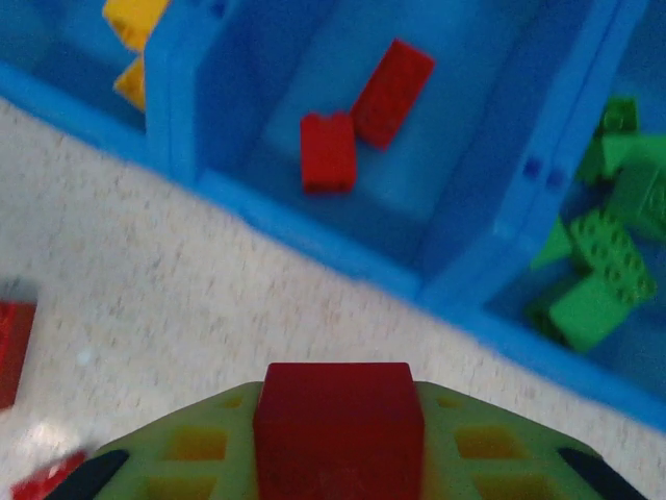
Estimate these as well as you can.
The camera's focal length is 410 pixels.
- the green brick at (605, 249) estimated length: 0.063 m
